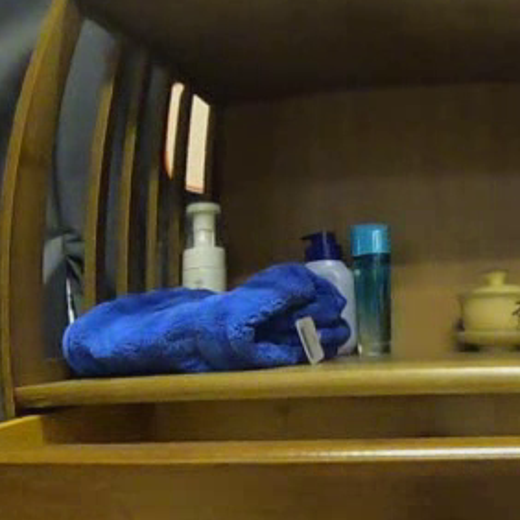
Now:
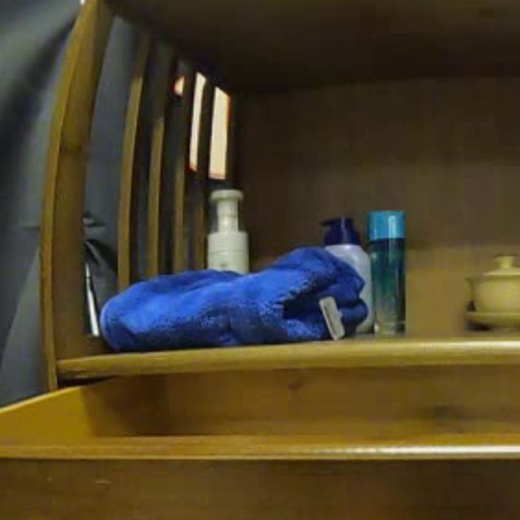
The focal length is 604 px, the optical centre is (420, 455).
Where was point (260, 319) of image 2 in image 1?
[229, 343]
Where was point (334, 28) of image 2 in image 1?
[316, 32]
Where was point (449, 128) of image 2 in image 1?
[436, 137]
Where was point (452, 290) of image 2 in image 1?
[440, 308]
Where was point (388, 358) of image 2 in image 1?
[369, 385]
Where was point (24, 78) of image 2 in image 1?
[5, 88]
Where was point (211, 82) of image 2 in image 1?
[188, 89]
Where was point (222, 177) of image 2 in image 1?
[199, 190]
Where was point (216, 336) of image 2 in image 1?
[183, 361]
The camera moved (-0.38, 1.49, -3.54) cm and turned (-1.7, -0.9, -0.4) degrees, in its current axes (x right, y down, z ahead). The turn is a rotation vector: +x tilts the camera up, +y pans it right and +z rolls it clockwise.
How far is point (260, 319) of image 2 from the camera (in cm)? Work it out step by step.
Match in image 1: (229, 343)
Lens distortion: too large to triangulate
Depth ~ 39.5 cm
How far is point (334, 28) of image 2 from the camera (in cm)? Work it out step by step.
Match in image 1: (316, 32)
Lens distortion: too large to triangulate
Depth ~ 49.2 cm
